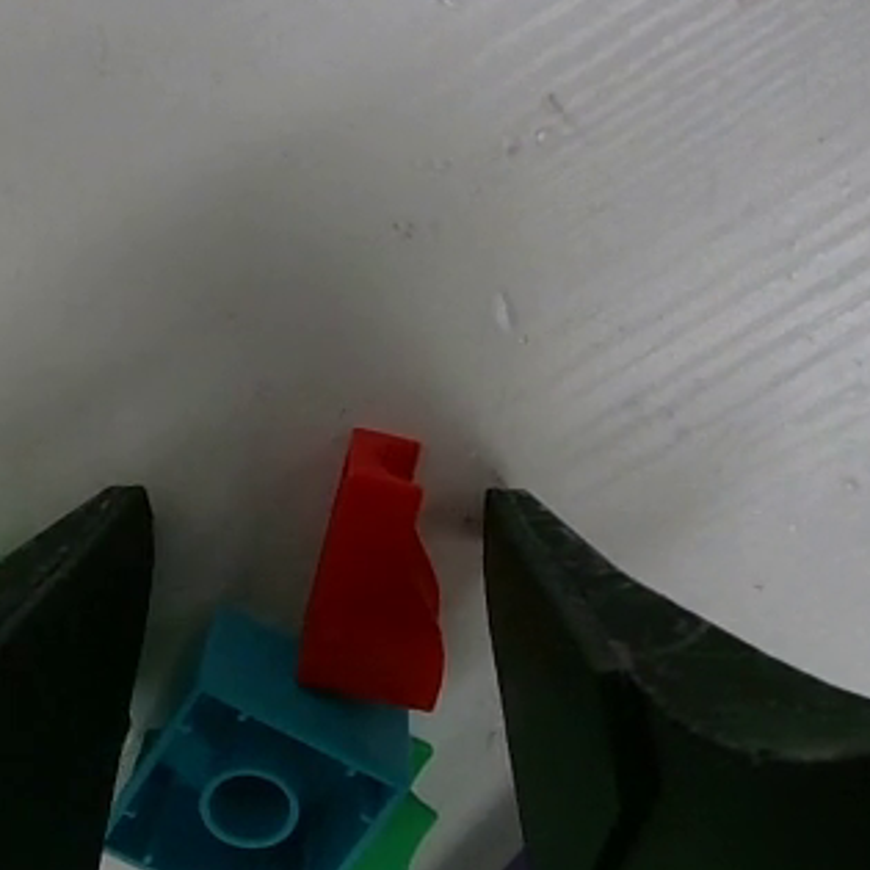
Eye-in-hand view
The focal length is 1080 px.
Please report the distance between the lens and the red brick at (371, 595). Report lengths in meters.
0.138 meters
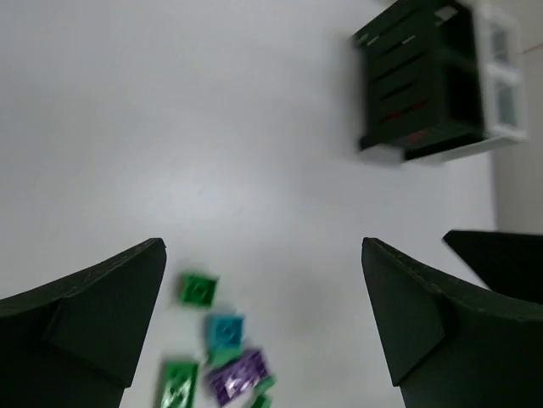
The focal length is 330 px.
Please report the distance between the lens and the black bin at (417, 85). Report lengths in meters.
0.411 meters
